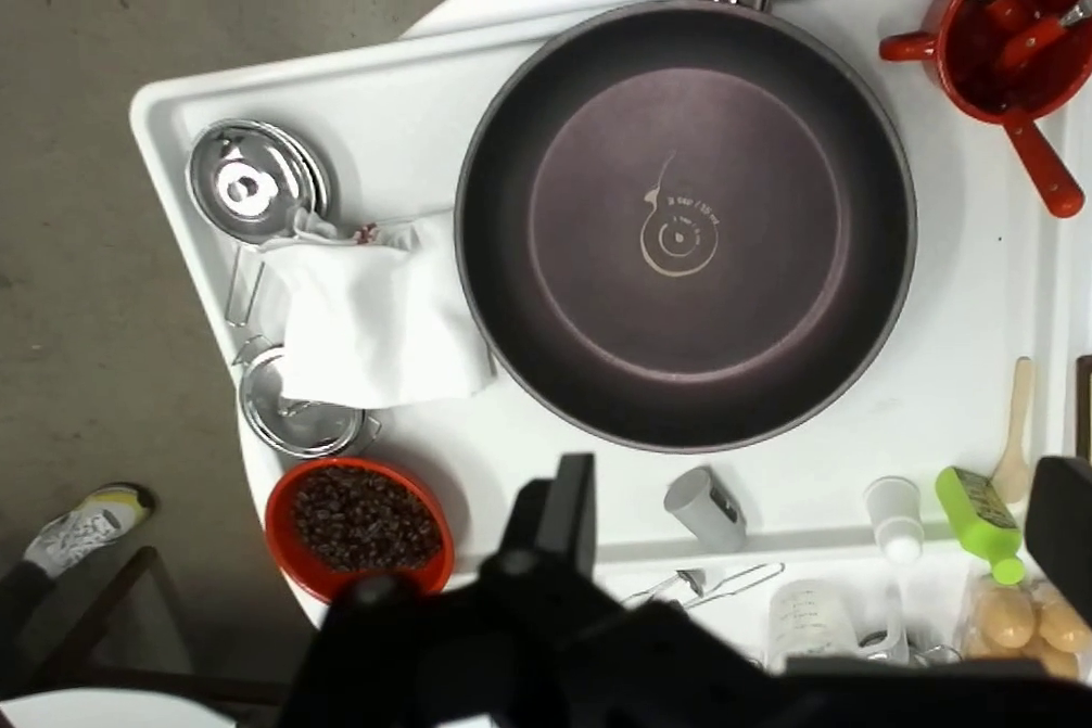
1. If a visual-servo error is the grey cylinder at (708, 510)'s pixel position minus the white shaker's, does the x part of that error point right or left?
Left.
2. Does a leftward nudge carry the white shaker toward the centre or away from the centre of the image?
Toward the centre.
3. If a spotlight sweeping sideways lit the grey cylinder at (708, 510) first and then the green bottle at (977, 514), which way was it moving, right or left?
Right.
